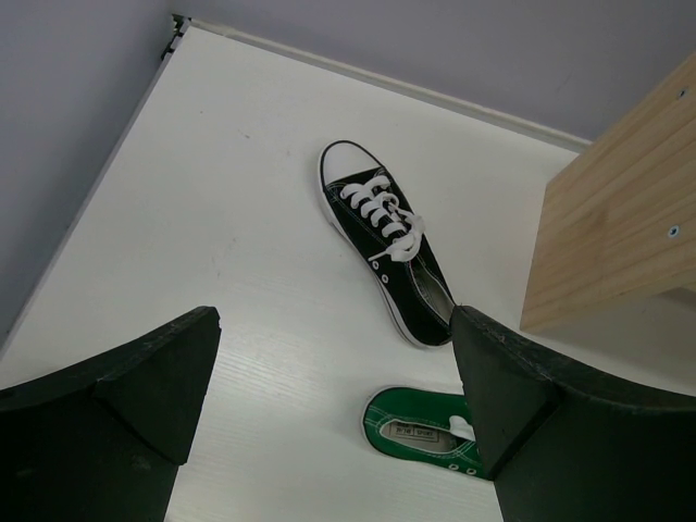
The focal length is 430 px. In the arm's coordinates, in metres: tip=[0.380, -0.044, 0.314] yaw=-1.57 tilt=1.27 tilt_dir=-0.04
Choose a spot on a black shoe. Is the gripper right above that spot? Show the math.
Black shoe: pixel (365, 206)
Spot straight below the gripper: (305, 392)
Offset right in the image ≈ 0.051 m
Offset up in the image ≈ 0.173 m
Image right, in the arm's axes = (cos(yaw), sin(yaw)) = (cos(-1.57), sin(-1.57)) = (0.001, -1.000)
Image up, in the arm's axes = (-sin(yaw), cos(yaw)) = (1.000, 0.001)
Move = offset right × image right + offset up × image up = 0.051 × (0.001, -1.000) + 0.173 × (1.000, 0.001) = (0.173, -0.051) m
Goal = tip + move = (0.380, -0.044) + (0.173, -0.051) = (0.553, -0.095) m
Length of the move = √(0.173² + (-0.051)²) = 0.180 m
Lined up (within 0.02 m)? 0.180 ≥ 0.02, so no
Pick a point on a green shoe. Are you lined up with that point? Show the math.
Green shoe: pixel (409, 423)
Spot straight below the gripper: (305, 392)
Offset right in the image ≈ 0.088 m
Offset up in the image ≈ -0.031 m
Image right, in the arm's axes = (cos(yaw), sin(yaw)) = (cos(-1.57), sin(-1.57)) = (0.001, -1.000)
Image up, in the arm's axes = (-sin(yaw), cos(yaw)) = (1.000, 0.001)
Move = offset right × image right + offset up × image up = 0.088 × (0.001, -1.000) + (-0.031) × (1.000, 0.001) = (-0.031, -0.088) m
Goal = tip + move = (0.380, -0.044) + (-0.031, -0.088) = (0.349, -0.132) m
Length of the move = √((-0.031)² + (-0.088)²) = 0.093 m
Lined up (within 0.02 m)? 0.093 ≥ 0.02, so no
